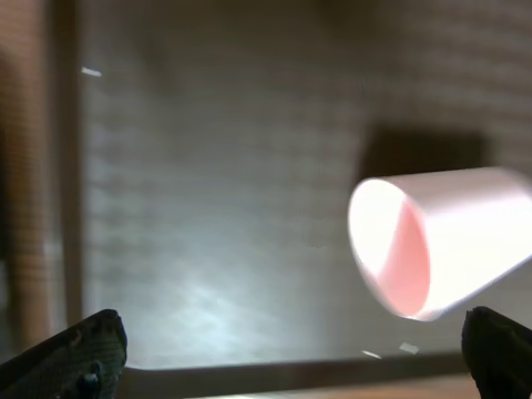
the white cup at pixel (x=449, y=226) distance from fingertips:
4.4 in
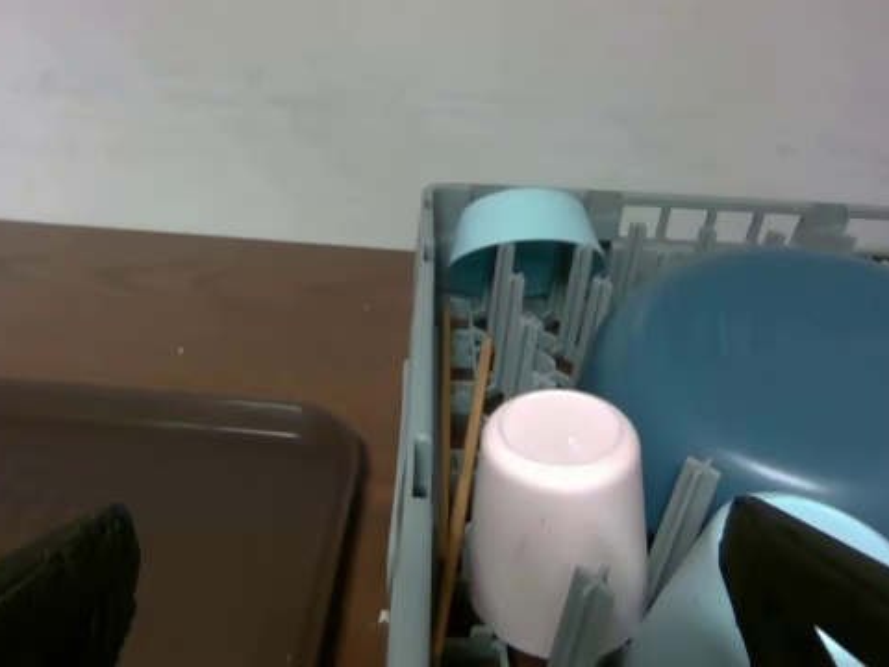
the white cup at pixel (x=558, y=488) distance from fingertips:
4.5 in
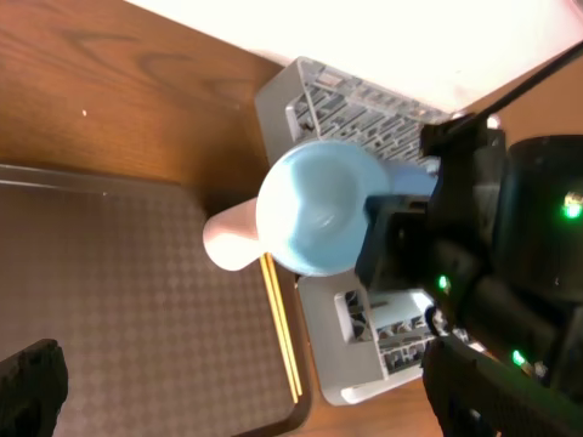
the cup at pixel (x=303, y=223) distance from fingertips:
9.7 in
